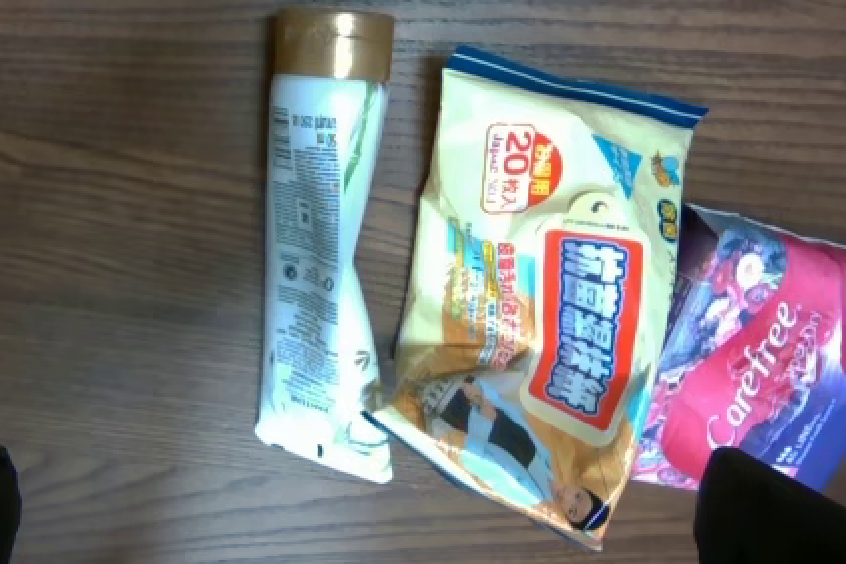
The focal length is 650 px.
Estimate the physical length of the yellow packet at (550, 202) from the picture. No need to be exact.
It comes to about 0.19 meters.
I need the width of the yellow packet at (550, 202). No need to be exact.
It measures about 0.11 meters.
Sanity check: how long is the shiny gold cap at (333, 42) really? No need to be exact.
About 0.05 meters.
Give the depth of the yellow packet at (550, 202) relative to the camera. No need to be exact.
0.28 meters.
